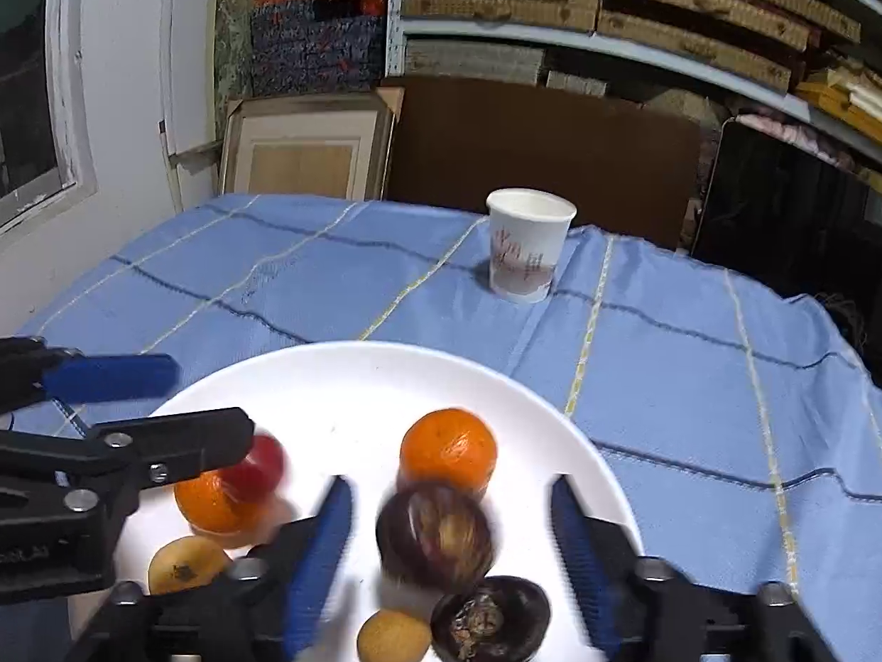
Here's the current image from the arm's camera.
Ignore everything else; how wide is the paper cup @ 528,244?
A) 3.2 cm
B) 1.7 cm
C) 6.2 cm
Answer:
C
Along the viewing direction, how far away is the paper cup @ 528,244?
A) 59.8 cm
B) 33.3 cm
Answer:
B
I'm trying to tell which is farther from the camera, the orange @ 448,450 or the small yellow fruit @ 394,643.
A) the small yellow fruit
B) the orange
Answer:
B
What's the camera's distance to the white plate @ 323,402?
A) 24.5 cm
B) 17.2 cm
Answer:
A
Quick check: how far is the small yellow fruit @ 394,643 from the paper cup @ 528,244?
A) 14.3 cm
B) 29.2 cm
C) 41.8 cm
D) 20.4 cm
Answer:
B
